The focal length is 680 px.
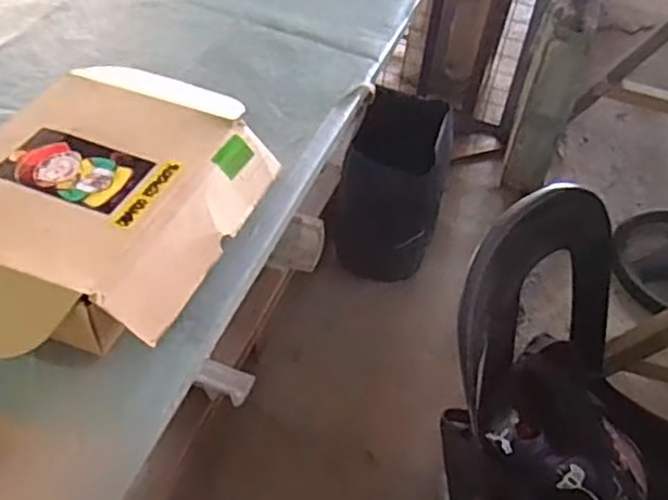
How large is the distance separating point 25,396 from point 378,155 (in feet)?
3.12

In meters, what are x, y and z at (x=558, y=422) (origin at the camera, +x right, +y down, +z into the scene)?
(0.275, 0.209, 0.804)

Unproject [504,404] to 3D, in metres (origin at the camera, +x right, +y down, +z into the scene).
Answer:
(0.210, 0.188, 0.816)

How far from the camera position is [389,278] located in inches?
61.69

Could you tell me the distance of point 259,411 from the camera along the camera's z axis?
1413mm

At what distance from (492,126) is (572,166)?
0.998ft

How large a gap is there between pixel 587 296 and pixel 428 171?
2.004 feet

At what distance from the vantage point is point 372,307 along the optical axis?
154.3 centimetres

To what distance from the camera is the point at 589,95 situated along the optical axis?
84.13 inches

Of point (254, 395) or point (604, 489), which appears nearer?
point (604, 489)

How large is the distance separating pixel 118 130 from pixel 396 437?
870 millimetres

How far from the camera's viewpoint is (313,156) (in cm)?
82.1

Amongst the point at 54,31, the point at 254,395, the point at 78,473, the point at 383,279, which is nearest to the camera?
the point at 78,473

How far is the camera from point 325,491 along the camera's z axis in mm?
1293

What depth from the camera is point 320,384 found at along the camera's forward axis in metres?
1.45

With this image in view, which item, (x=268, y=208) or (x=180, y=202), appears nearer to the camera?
(x=180, y=202)

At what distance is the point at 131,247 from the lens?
608 mm

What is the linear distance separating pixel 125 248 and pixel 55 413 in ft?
0.47

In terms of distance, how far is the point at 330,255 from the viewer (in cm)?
161.8

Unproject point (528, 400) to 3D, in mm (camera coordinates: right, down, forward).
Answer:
(240, 184, 814)

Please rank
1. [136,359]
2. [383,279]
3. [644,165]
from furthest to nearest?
[644,165] > [383,279] > [136,359]

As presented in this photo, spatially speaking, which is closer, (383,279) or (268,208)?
(268,208)

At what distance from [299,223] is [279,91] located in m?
0.56
